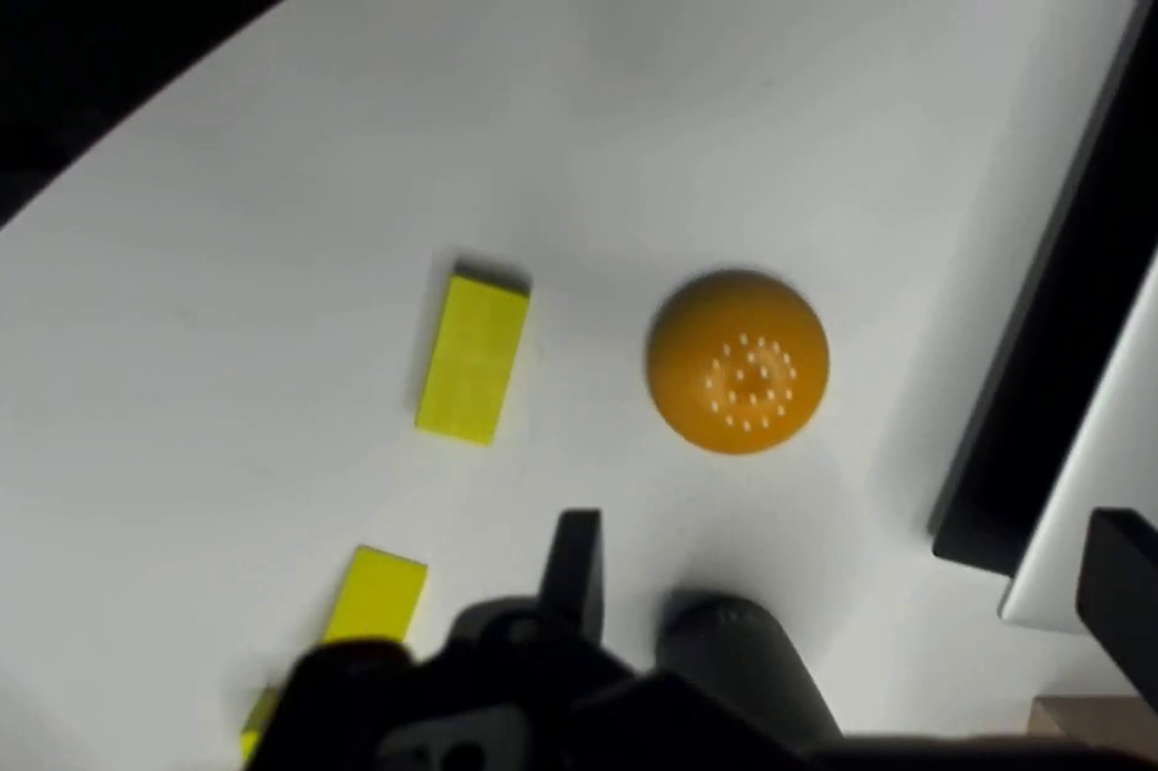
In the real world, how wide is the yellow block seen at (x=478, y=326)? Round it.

3 centimetres.

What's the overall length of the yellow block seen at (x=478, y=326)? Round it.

6 centimetres.

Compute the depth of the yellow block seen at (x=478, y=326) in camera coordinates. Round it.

32 centimetres.

